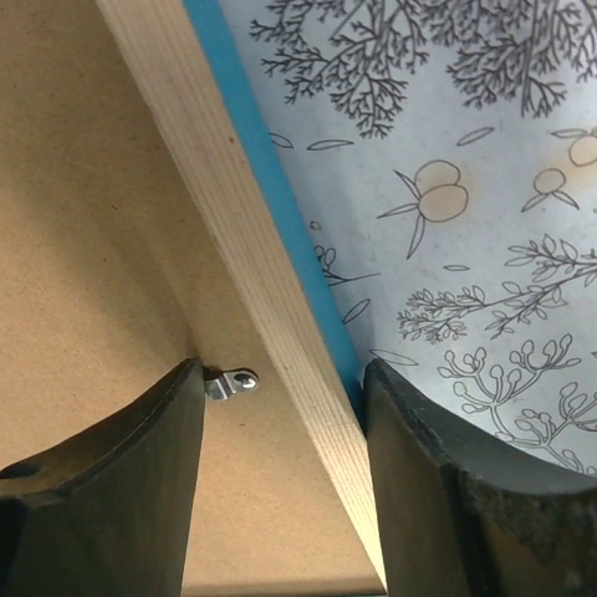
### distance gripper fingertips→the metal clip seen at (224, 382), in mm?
17 mm

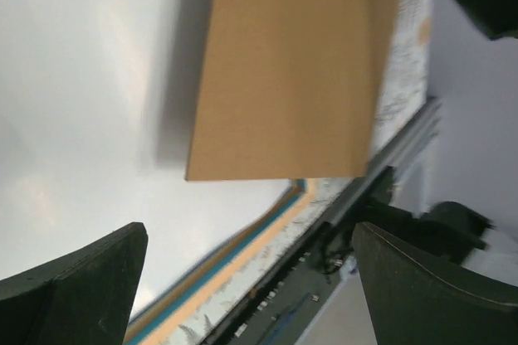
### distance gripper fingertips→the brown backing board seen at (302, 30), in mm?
194 mm

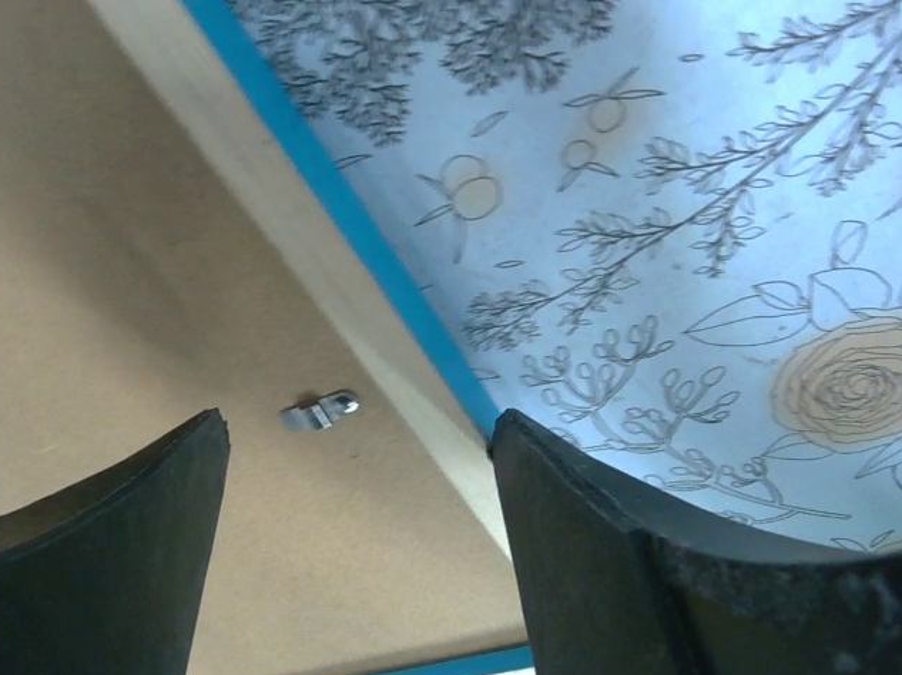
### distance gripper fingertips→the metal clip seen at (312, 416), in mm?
20 mm

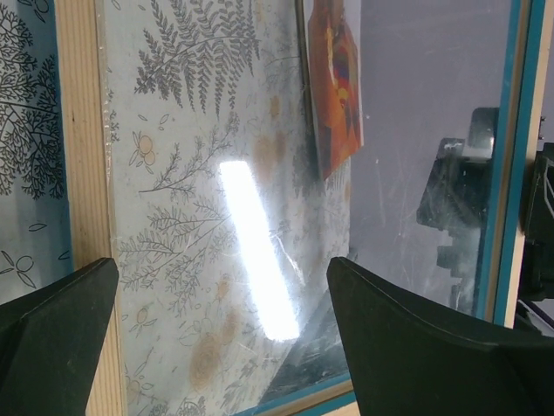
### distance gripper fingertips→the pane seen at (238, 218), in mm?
154 mm

